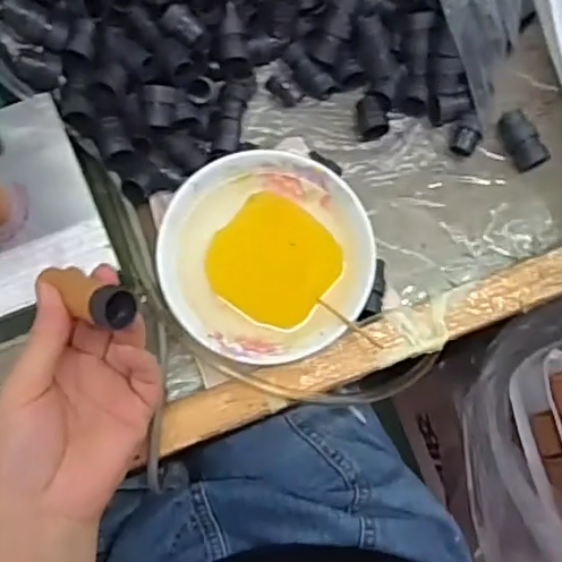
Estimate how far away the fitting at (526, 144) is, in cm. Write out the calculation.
Endpoints: (505, 112), (536, 167)
True span: about 4.3 cm
Span in the image = sqrt((536 - 505)^2 + (167 - 112)^2) = 63 px
Focal length: about 700 px
Distance = focal length * true span / span in the image = 700 * 4.3 / 63 = 47.8 cm
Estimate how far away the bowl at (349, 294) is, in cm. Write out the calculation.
Endpoints: (156, 257), (377, 257)
True span: about 14.3 cm
Span in the image = 377 - 156 = 221 px
Distance = focal length * true span / span in the image = 700 * 14.3 / 221 = 45.3 cm
